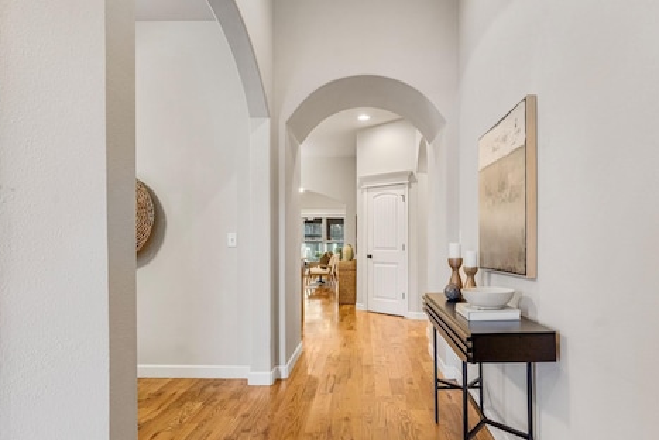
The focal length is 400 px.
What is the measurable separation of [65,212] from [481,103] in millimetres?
2380

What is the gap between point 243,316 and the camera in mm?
3450

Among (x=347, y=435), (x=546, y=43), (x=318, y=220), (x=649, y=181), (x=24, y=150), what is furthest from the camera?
(x=318, y=220)

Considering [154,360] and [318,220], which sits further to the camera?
[318,220]

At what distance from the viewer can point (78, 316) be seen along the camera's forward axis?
1.19 metres

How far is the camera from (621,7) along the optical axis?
120 centimetres

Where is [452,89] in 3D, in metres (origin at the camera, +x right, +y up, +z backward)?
(1.05, 1.09, -3.34)

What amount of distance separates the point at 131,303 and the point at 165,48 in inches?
118

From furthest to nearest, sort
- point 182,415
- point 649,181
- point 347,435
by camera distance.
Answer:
1. point 182,415
2. point 347,435
3. point 649,181

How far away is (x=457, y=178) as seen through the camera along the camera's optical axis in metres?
3.28

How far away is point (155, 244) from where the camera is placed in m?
3.58

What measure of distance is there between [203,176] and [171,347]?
152 centimetres

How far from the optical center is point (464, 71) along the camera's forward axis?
308 cm

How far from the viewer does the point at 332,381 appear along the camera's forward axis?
327 centimetres

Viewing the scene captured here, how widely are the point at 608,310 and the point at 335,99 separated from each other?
308 centimetres

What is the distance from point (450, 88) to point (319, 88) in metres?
1.11

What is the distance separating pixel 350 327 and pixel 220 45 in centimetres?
371

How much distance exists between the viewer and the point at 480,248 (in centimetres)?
251

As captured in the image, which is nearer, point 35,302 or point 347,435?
point 35,302

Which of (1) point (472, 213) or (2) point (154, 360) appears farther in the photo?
(2) point (154, 360)

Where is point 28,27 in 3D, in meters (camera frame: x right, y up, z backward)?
(-0.87, 0.55, -1.27)

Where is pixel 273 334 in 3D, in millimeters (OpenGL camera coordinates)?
(-463, -978, -3344)

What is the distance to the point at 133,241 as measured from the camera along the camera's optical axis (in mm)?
1324
